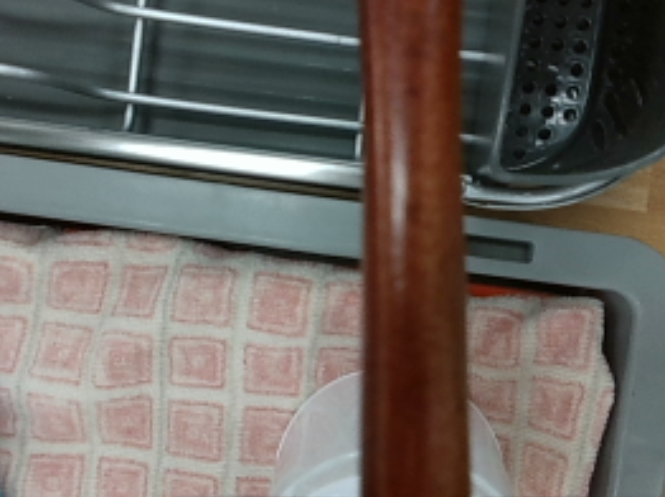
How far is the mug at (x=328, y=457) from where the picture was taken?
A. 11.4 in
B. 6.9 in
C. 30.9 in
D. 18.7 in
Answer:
B. 6.9 in
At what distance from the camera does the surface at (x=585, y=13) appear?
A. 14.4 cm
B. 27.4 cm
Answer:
B. 27.4 cm
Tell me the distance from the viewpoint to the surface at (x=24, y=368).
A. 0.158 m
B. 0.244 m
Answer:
B. 0.244 m
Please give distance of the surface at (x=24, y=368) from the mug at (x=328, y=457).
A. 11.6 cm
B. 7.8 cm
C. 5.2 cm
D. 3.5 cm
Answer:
A. 11.6 cm
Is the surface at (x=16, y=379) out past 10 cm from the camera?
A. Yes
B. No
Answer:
A. Yes
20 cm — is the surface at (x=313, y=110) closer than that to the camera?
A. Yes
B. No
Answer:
B. No
